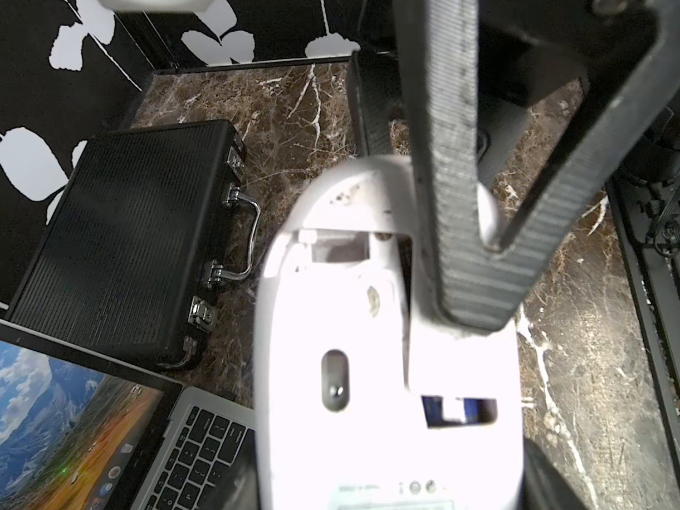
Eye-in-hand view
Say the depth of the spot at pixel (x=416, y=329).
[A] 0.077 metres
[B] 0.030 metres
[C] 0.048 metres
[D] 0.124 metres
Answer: [A]
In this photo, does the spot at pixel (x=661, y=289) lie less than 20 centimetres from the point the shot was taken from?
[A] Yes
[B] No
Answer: [B]
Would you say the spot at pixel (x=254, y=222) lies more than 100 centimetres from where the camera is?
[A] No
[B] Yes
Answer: [A]
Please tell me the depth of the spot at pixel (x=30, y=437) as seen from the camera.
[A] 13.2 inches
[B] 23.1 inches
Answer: [A]
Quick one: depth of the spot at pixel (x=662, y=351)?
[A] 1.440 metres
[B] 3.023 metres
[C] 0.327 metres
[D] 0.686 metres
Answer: [C]
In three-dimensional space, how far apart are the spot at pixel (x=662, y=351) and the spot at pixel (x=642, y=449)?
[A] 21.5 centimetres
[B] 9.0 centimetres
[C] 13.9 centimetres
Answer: [B]
